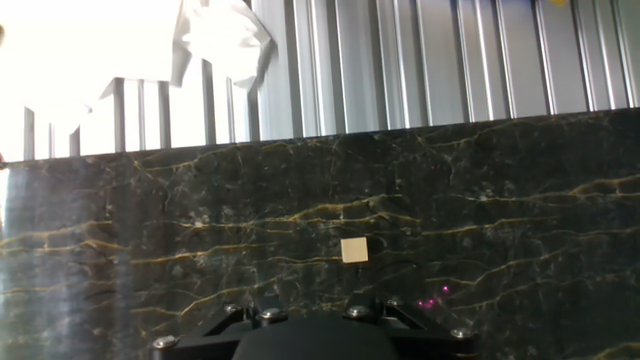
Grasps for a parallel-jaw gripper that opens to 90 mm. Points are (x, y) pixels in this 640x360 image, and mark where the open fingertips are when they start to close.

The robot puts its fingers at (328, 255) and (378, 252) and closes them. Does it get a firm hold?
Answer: Yes

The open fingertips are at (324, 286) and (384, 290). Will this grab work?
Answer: No

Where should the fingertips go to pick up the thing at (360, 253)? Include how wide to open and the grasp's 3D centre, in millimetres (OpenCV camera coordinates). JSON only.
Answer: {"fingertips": [[329, 250], [376, 248]], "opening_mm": 41, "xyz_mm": [26, 65, 397]}

